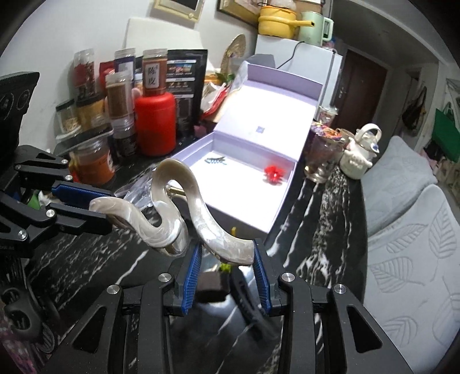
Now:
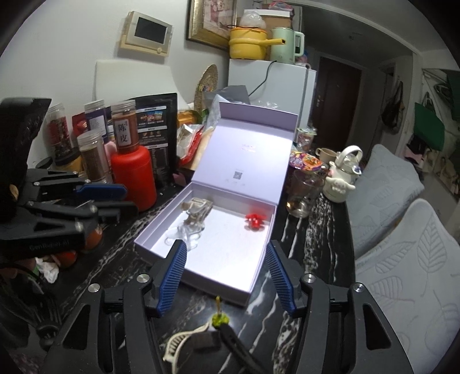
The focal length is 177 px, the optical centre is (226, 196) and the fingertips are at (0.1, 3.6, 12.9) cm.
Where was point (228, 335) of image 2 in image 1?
[238, 281]
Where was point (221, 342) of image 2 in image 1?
[229, 290]
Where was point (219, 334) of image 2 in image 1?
[228, 279]
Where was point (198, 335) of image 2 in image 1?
[206, 275]
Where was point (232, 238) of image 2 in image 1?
[250, 186]
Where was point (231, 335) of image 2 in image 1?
[241, 281]
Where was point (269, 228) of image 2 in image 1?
[286, 184]
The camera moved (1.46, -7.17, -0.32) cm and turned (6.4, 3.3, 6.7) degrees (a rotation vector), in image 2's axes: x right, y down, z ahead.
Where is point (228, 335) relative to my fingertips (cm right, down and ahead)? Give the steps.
In image 1: (238, 281)
Lens distortion: too large to triangulate
Estimated depth: about 19.5 cm
Right of the camera: about 0.2 cm
Down from the camera: about 19.7 cm
From the fingertips = (right, down, depth) - fingertips = (0.2, 19.7, 19.5) - (0.1, 3.6, 12.9) = (0.1, 16.1, 6.6) cm
Would closing now pinch that exact spot? no
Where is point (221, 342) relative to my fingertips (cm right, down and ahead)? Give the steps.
In image 1: (229, 290)
Lens distortion: too large to triangulate
Estimated depth: about 18.7 cm
Right of the camera: about -0.7 cm
Down from the camera: about 20.6 cm
From the fingertips = (right, down, depth) - fingertips = (-0.7, 20.6, 18.7) - (0.1, 3.6, 12.9) = (-0.8, 17.0, 5.8) cm
Would closing now pinch that exact spot? no
